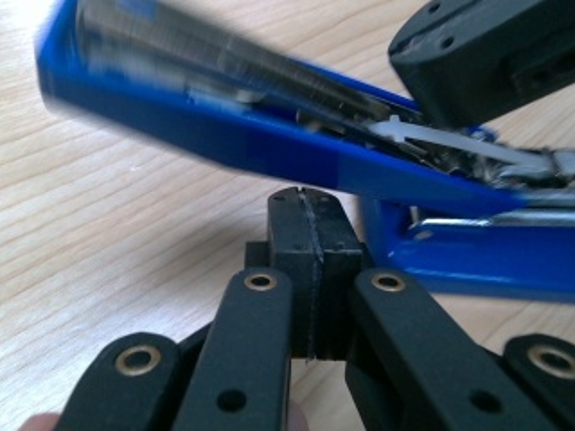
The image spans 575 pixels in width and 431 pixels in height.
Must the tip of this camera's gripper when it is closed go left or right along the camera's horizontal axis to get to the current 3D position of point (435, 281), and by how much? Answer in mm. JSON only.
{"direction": "right", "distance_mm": 40}

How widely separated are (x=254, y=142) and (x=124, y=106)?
0.99 inches

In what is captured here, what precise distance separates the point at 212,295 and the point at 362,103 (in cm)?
6.4

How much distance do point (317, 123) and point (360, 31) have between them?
0.408 feet

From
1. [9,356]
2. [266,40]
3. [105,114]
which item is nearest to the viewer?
[105,114]

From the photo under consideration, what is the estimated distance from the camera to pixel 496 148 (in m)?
0.104

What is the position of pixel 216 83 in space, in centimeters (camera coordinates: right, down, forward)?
(-1.4, -2.6, 7.5)

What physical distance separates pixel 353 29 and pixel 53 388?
0.607 feet

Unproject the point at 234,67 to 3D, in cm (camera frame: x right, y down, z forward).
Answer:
(-1.0, -2.9, 7.5)

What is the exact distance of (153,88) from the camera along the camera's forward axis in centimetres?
6.8

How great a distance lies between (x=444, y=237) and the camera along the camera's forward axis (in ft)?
0.379

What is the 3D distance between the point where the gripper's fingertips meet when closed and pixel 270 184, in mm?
27

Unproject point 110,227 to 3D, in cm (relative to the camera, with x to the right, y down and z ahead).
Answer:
(-5.4, 0.4, 11.5)

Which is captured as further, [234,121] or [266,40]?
[266,40]

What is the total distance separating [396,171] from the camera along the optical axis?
8.8cm

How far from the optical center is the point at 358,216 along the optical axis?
12.8 cm

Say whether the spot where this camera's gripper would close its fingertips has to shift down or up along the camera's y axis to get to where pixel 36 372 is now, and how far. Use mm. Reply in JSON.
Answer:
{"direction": "down", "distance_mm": 32}

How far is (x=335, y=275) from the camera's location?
63 millimetres

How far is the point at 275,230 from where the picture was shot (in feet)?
0.226

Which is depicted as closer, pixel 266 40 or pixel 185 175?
pixel 185 175

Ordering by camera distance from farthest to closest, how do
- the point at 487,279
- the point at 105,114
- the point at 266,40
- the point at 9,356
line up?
the point at 266,40, the point at 487,279, the point at 9,356, the point at 105,114

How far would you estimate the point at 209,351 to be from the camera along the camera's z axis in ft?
0.129

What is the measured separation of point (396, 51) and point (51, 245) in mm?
105

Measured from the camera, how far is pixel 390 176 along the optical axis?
9.0 centimetres

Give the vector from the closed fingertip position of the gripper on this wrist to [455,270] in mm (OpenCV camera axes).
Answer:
(46, 8, 0)

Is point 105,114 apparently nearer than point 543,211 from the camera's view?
Yes

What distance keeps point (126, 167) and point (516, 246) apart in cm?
12.5
